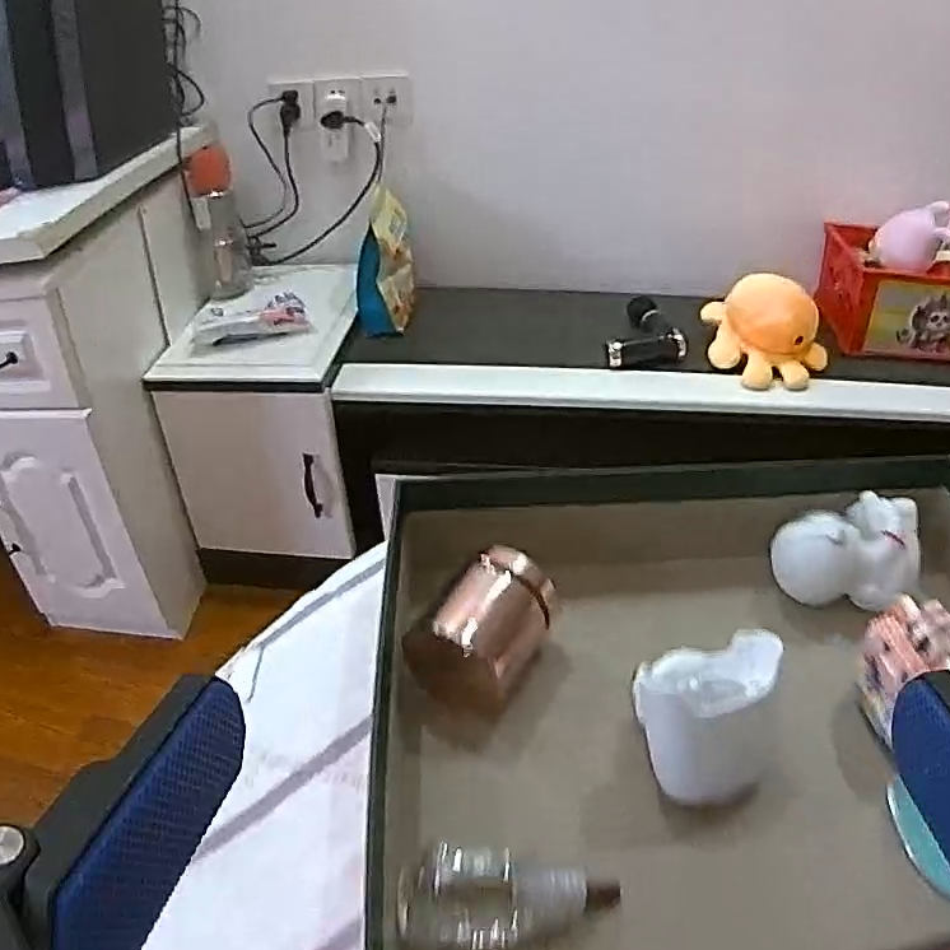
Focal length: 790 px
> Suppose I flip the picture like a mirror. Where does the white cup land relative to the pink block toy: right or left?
right
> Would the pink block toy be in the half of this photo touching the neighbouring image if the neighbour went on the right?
yes
